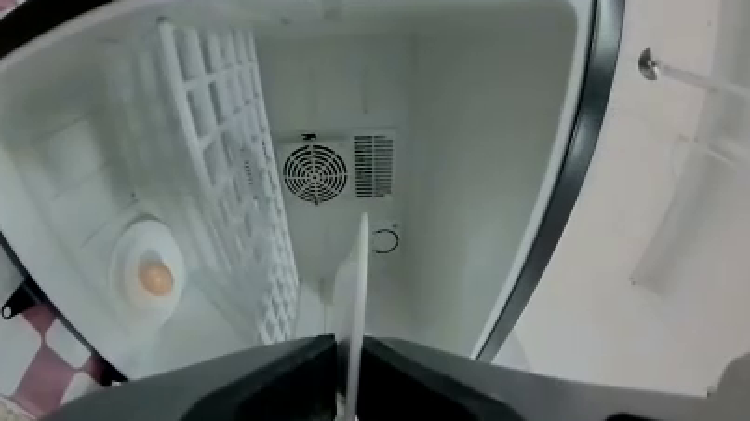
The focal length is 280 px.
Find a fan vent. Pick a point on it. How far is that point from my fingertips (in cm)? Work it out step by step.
Where the fingertips would meet: pixel (368, 334), depth ≈ 11.0 cm
Fan vent: pixel (315, 172), depth ≈ 33.9 cm
Ahead = object depth - fingertip depth = 33.9 - 11.0 = 22.9 cm
Right of the fingertips ≈ -4.9 cm
Down from the fingertips ≈ -9.3 cm
Total distance = √(ahead² + right² + down²) = √(22.9² + (-4.9)² + (-9.3)²) = 25.2 cm
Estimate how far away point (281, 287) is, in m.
0.32
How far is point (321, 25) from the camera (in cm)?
23.9
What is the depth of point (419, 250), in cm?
36.5
